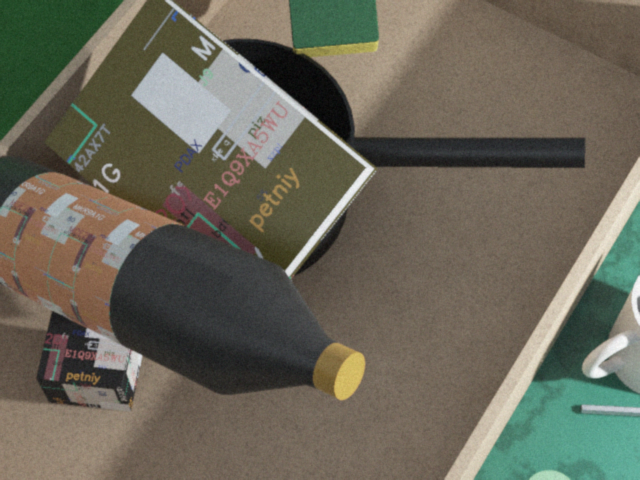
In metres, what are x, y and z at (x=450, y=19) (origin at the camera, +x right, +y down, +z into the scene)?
(0.113, -0.191, 1.111)

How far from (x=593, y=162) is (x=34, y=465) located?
50.0 cm

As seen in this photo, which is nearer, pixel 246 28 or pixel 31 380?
pixel 31 380

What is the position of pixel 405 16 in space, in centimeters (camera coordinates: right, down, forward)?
(7.4, -19.4, 111.2)

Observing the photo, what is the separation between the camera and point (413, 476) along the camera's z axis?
92.4 centimetres

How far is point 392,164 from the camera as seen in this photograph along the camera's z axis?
3.083 ft

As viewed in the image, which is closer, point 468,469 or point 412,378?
point 468,469

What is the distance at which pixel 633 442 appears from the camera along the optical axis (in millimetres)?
940

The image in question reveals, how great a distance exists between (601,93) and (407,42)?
0.17 m

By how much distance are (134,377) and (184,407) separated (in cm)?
4.3

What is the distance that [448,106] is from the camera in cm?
107.0

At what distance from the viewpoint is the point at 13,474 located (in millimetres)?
924

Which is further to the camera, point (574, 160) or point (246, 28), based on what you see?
point (246, 28)

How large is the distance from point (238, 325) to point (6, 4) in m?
0.87

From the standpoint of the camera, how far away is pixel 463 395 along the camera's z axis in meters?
0.95

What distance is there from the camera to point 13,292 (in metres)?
0.99

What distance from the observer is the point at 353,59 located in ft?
3.58
